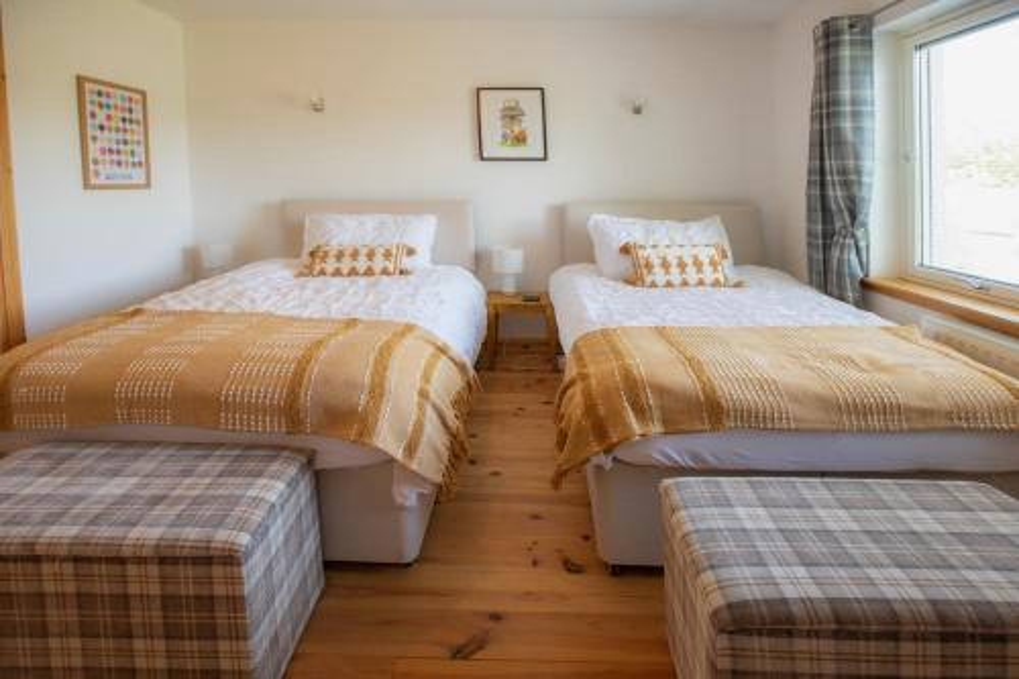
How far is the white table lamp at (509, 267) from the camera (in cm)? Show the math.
Endpoints: (507, 246), (507, 293)
Real span ≈ 25.7 cm
Span in pixels = 293 - 246 = 47 px
Focal length ≈ 800 px
Depth = focal length * real span / span in pixels = 800 * 25.7 / 47 = 437.4 cm
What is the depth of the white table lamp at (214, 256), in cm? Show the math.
Endpoints: (199, 256), (234, 256)
Real span ≈ 20.5 cm
Span in pixels = 234 - 199 = 35 px
Depth = focal length * real span / span in pixels = 800 * 20.5 / 35 = 468.6 cm
